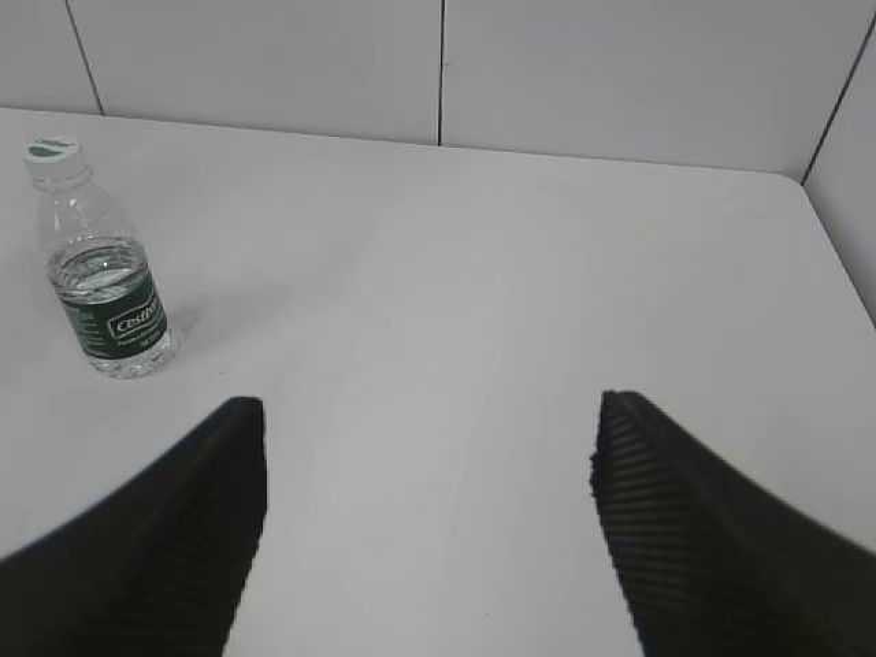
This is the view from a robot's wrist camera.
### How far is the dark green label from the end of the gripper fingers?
It's 394 mm.

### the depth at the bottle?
That's 424 mm.

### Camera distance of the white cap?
The camera is 383 mm from the white cap.

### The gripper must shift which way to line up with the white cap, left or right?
Going by the photo, left.

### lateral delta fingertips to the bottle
206 mm left, more or less.

